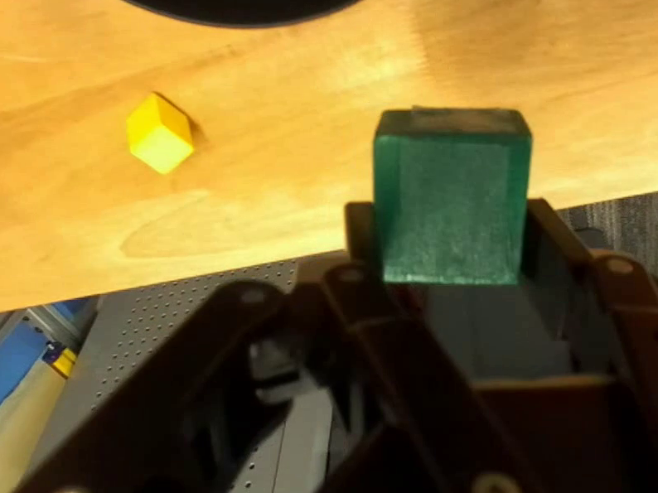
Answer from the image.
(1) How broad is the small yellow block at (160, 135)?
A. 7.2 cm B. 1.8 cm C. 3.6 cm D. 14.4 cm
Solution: C
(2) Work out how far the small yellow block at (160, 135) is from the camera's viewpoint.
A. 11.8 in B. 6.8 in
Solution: A
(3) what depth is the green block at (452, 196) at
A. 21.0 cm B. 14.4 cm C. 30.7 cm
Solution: B
